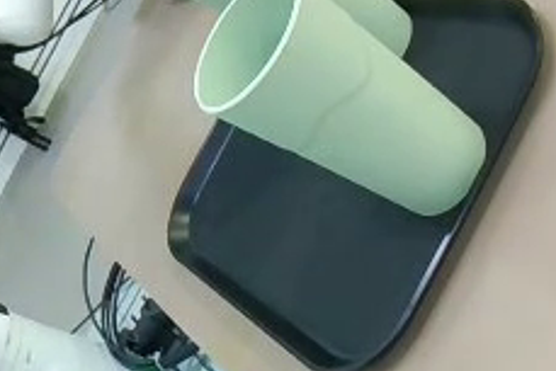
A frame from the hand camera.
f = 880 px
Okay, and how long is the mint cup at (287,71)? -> 6.8 inches
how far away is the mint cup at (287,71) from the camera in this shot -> 16.4 inches
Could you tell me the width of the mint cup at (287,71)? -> 2.8 inches
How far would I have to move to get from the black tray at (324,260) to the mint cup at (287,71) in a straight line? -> 7.9 inches
